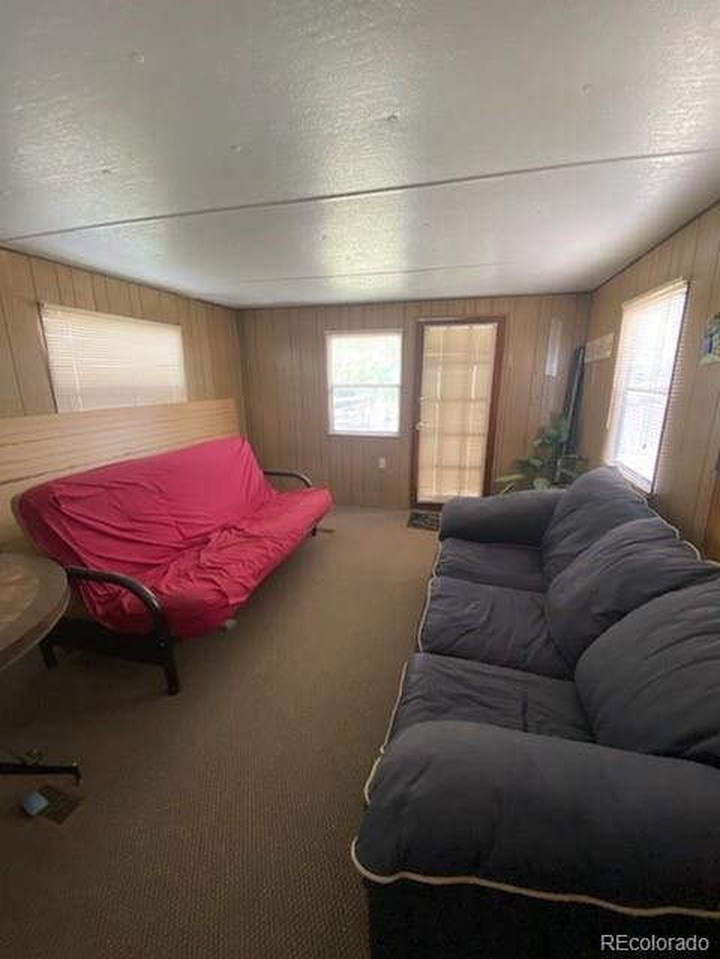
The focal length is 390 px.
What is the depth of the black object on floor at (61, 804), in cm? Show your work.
Edge pixels: (43, 794), (83, 794)
Real size ≈ 13.7 cm
Apparent size = 83 − 43 = 40 px
Depth = focal length × real size ÷ apparent size = 390 × 13.7 ÷ 40 = 133.6 cm
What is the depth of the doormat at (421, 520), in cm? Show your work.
Edge pixels: (408, 517), (439, 521)
Real size ≈ 32.0 cm
Apparent size = √((439 − 408)² + (521 − 517)²) = 31 px
Depth = focal length × real size ÷ apparent size = 390 × 32.0 ÷ 31 = 402.6 cm
